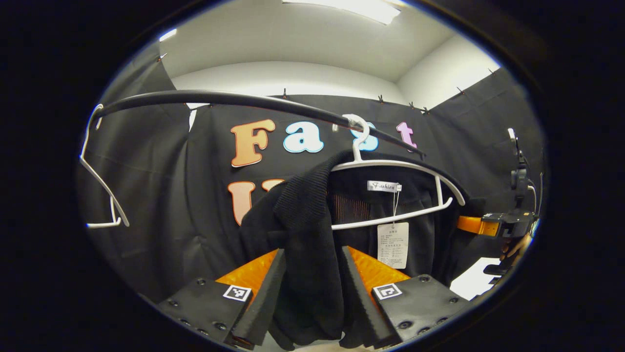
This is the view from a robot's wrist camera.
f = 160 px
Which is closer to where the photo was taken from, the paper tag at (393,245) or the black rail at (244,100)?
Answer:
the black rail
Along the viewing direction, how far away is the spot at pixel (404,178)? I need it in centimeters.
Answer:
20.9 centimeters
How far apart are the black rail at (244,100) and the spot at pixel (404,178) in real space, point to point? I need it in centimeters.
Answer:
24.7 centimeters
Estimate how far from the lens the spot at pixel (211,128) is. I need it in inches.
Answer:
33.2 inches
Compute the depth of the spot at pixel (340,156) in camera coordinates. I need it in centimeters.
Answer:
21.8 centimeters
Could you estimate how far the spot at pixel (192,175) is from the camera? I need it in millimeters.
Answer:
726 millimeters
